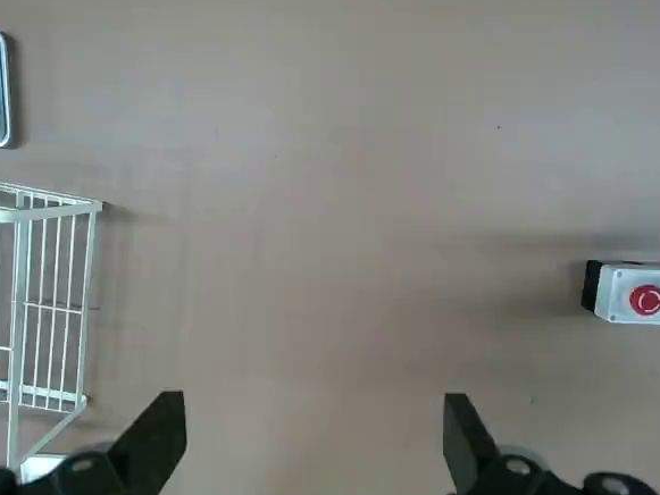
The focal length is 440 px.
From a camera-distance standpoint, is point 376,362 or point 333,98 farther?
point 376,362

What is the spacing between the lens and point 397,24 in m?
0.566

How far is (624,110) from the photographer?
573 mm

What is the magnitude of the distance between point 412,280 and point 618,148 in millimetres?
328

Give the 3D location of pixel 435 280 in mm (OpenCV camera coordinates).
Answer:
(149, 47, 617)

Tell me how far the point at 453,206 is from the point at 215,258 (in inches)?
13.31

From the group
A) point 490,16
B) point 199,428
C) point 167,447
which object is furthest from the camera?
point 199,428

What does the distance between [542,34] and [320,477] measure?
70.0 cm

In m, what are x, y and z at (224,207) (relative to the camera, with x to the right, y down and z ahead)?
(-0.145, -0.055, 0.609)

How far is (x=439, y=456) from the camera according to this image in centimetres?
65.8

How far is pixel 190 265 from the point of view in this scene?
0.624 metres

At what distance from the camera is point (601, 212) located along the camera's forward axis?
1.951 ft

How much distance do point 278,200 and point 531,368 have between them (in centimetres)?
43.8

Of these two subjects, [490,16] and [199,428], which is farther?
[199,428]

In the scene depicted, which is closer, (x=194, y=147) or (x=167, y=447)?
(x=167, y=447)

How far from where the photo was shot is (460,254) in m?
0.610

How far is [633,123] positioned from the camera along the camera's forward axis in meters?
0.575

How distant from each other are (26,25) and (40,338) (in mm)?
425

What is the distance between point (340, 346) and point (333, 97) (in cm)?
34.6

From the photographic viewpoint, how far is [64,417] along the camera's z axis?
662mm

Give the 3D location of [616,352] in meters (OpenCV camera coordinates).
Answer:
(0.418, 0.153, 0.625)

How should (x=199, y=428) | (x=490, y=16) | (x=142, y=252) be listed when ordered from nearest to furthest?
(x=490, y=16) < (x=142, y=252) < (x=199, y=428)

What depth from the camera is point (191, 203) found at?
2.002ft
